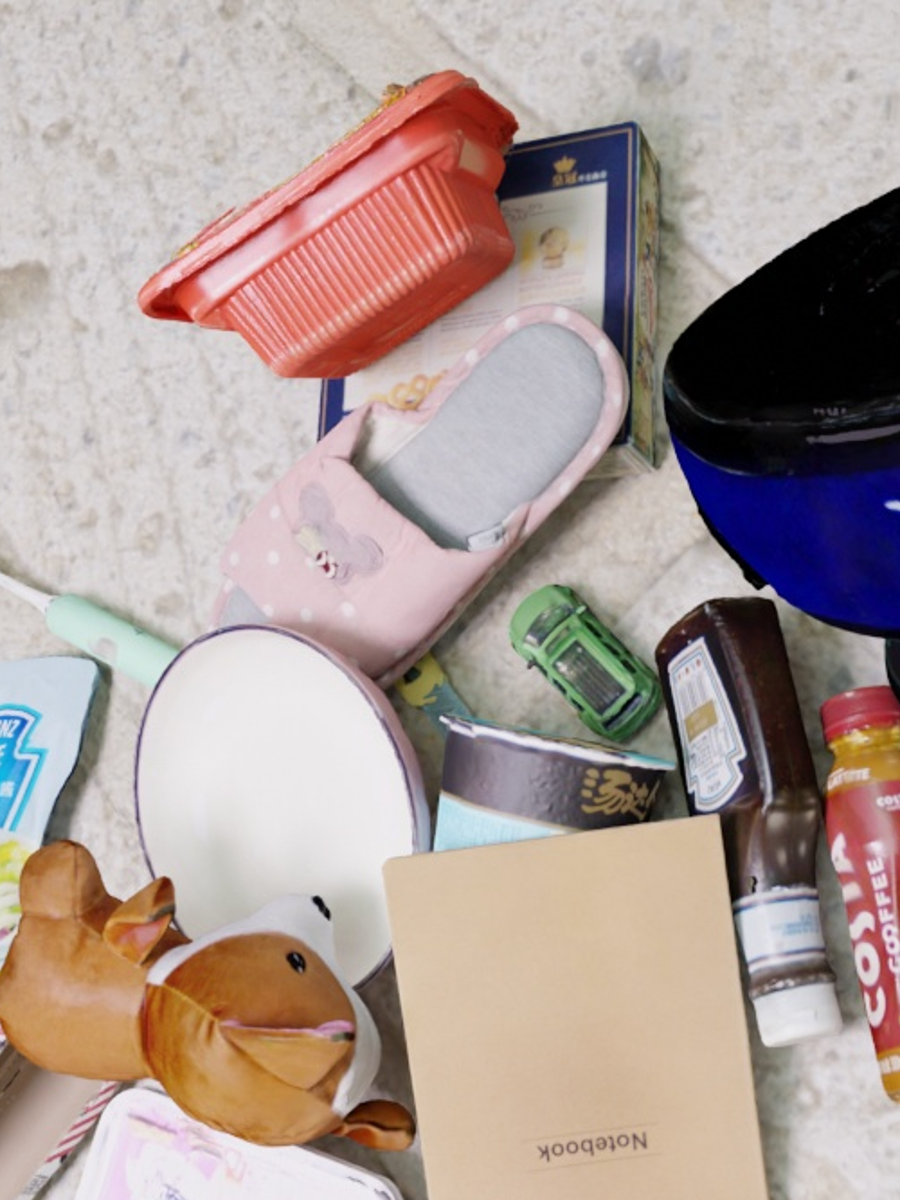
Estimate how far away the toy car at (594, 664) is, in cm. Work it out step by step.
Endpoints: (523, 600), (645, 725)
Physical size ≈ 8.6 cm
Size in the image = √((645 − 523)² + (725 − 600)²) = 175 px
Focal length ≈ 1650 px
Distance = focal length × physical size ÷ size in the image = 1650 × 8.6 ÷ 175 = 81.1 cm
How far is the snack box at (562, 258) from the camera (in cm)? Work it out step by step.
Endpoints: (601, 127), (598, 478)
Physical size ≈ 18.6 cm
Size in the image = √((601 − 598)² + (478 − 127)²) = 351 px
Distance = focal length × physical size ÷ size in the image = 1650 × 18.6 ÷ 351 = 87.4 cm
